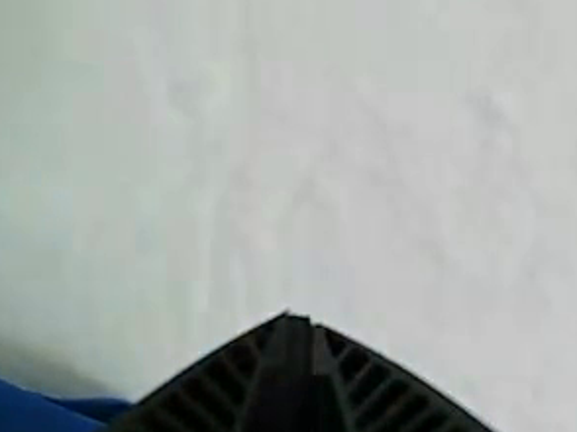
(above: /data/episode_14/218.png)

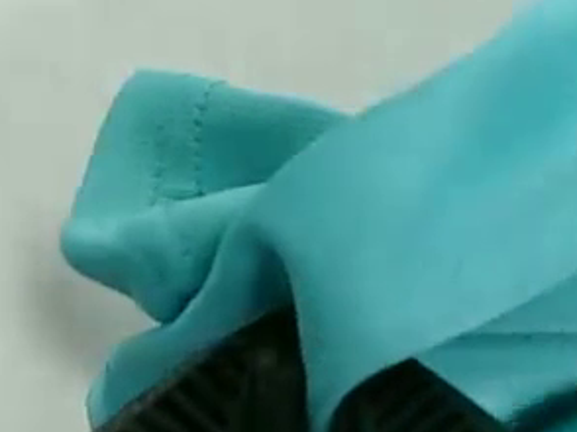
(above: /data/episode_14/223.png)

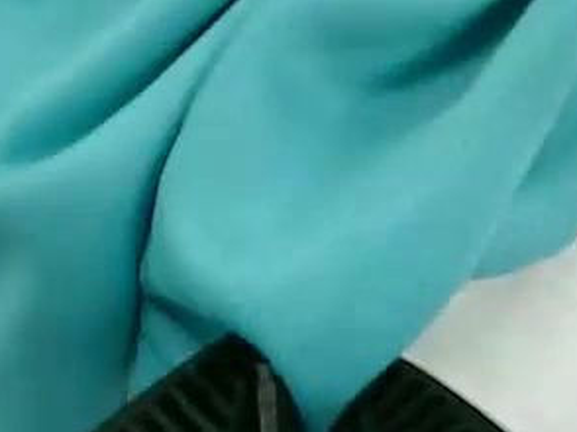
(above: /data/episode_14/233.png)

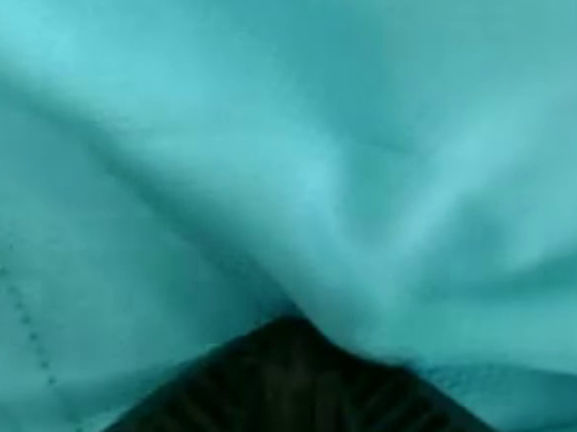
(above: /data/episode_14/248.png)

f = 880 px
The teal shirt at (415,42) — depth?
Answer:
Around 10.7 centimeters
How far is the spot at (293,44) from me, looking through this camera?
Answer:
Around 10.9 centimeters
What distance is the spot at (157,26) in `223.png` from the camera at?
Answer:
Around 21.3 centimeters
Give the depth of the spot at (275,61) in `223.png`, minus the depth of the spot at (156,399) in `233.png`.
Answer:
10.0 centimeters
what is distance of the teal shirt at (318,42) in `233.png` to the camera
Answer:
Around 13.5 centimeters
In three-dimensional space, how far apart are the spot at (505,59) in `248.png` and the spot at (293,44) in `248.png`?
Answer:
Around 2.6 centimeters
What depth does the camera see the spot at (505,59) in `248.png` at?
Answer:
Around 10.7 centimeters
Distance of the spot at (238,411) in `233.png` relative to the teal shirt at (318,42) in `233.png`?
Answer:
Around 5.8 centimeters
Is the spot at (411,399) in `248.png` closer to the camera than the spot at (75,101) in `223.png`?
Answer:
Yes
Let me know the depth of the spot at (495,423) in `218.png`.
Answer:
Around 24.7 centimeters
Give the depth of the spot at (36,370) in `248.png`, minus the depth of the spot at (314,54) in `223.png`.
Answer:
-8.5 centimeters
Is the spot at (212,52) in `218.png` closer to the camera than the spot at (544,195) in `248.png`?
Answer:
No
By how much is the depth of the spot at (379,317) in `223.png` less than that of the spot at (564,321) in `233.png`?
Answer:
4.8 centimeters
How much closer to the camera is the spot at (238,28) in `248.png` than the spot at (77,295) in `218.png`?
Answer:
14.5 centimeters
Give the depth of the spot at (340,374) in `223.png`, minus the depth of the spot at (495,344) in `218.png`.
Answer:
-12.2 centimeters
